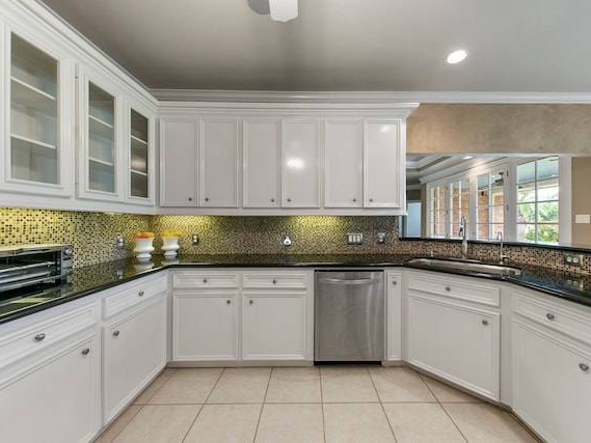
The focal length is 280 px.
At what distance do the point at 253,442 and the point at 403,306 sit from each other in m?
1.54

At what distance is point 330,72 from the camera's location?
2590mm

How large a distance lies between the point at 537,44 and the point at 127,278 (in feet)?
11.8

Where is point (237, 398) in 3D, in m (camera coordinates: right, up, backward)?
(-0.42, -1.31, -2.06)

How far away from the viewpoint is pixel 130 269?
7.25 feet

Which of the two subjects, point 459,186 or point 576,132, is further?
point 459,186

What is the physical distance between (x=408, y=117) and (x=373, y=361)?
8.34 feet

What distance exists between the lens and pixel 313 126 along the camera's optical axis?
2697 mm

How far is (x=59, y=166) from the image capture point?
5.58 feet

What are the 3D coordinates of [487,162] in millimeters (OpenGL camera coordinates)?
(3097, 952, -4271)

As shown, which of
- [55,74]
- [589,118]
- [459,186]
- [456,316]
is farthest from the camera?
[459,186]

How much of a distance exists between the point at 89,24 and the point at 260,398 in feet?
10.0

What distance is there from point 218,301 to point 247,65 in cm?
214

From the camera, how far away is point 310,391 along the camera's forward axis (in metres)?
2.12

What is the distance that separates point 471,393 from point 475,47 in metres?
2.78

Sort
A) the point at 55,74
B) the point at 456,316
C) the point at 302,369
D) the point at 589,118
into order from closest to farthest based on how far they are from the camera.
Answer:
the point at 55,74
the point at 456,316
the point at 302,369
the point at 589,118

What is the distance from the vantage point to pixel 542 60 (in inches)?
92.9

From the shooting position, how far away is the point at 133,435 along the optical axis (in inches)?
69.0

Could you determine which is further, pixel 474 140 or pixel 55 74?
pixel 474 140

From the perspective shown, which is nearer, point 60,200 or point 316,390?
point 60,200

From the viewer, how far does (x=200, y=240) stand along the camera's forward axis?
3.06m

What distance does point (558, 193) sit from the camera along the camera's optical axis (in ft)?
11.6

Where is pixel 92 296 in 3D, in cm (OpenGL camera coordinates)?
(-113, -42, -161)
